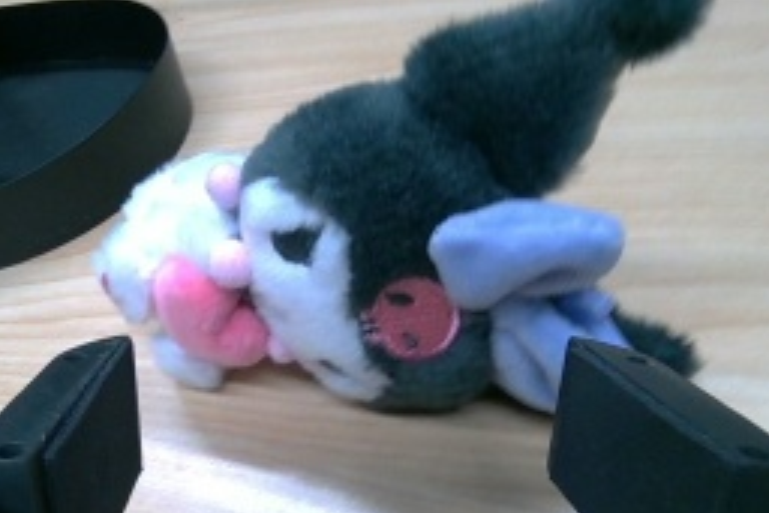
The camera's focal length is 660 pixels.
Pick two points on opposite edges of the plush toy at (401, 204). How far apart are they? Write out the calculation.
Real size: about 7.1 cm
Edge pixels: (401, 76), (401, 409)
Size in the image = 409 - 76 = 333 px
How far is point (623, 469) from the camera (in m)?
0.08
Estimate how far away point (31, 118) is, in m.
0.30
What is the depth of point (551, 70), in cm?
10.4
